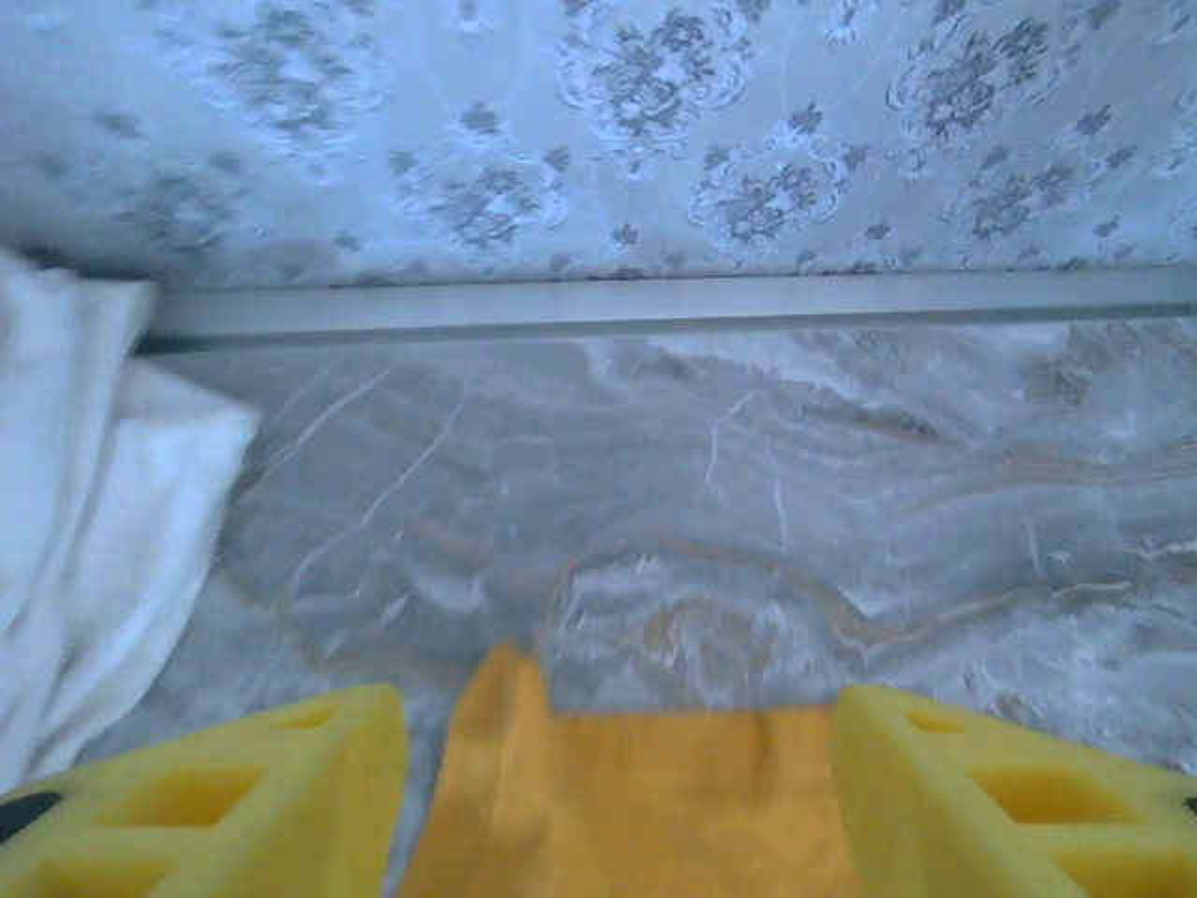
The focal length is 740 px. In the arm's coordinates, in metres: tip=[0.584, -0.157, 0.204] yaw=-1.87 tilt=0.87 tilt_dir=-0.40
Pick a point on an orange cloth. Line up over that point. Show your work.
Orange cloth: at (618, 805)
Spot straight below the gripper: (561, 757)
Gap right in the image: about 0.019 m
Gap up in the image: about -0.015 m
Image right, in the arm's axes = (cos(yaw), sin(yaw)) = (cos(-1.87), sin(-1.87)) = (-0.295, -0.956)
Image up, in the arm's axes = (-sin(yaw), cos(yaw)) = (0.956, -0.295)
Move = gap right * image right + gap up * image up = 0.019 * (-0.295, -0.956) + (-0.015) * (0.956, -0.295) = (-0.020, -0.014) m
New position = tip + move = (0.584, -0.157) + (-0.020, -0.014) = (0.564, -0.171) m
Length of the move = sqrt((-0.020)^2 + (-0.014)^2) = 0.024 m
Already lined up (within 0.02 m)? 0.024 >= 0.02, so no
